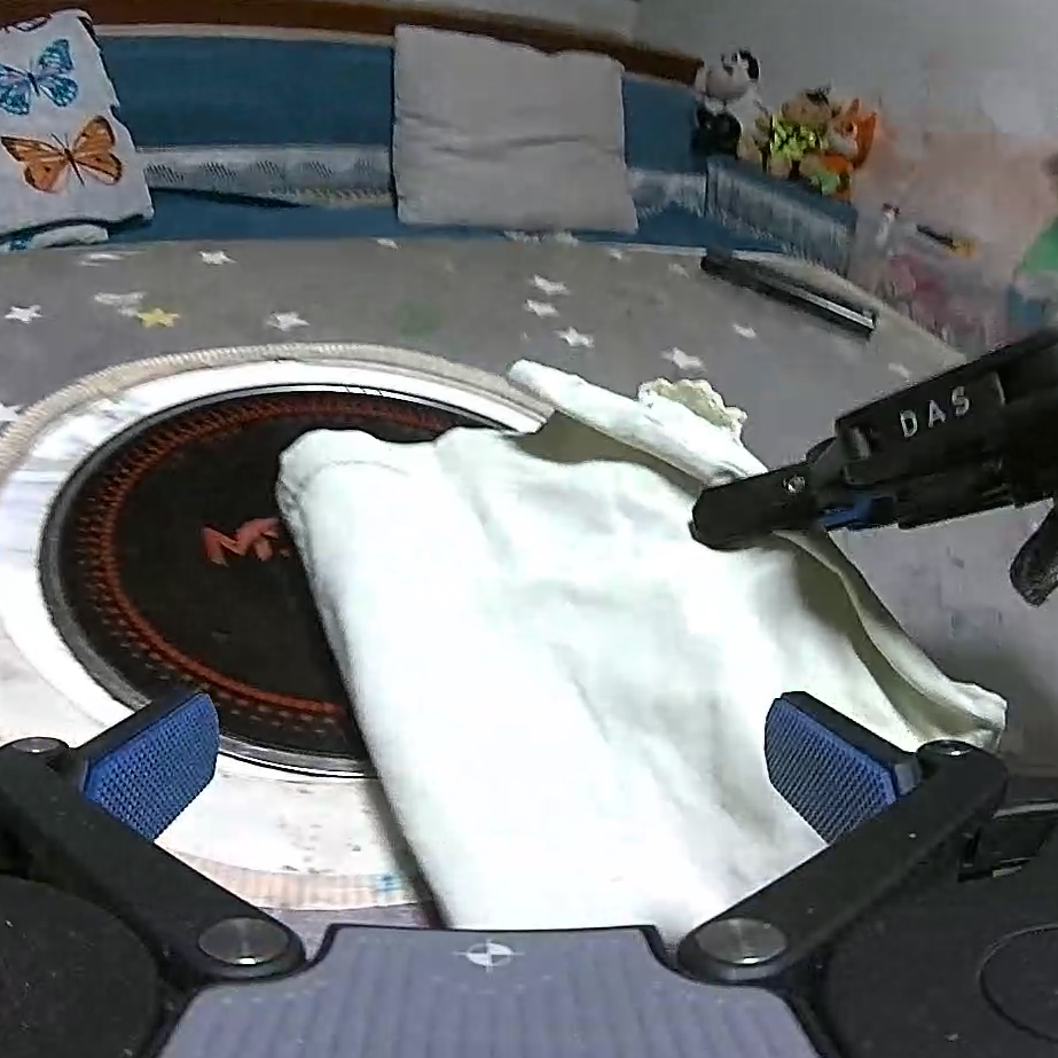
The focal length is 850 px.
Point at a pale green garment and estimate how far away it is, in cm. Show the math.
Position in the image: (567, 625)
Opposite edges: (362, 733), (848, 561)
Span in the image = sqrt((848 - 362)^2 + (733 - 561)^2) = 516 px
True span ≈ 14.7 cm
Depth = focal length * true span / span in the image = 850 * 14.7 / 516 = 24.2 cm
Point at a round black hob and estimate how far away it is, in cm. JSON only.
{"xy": [188, 567], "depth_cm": 29.7}
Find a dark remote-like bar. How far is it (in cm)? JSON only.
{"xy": [785, 287], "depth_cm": 68.1}
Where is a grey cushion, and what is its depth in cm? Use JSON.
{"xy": [510, 126], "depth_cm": 180.7}
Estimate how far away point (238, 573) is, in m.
0.30
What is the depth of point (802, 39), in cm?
198.2
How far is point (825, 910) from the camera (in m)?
0.06
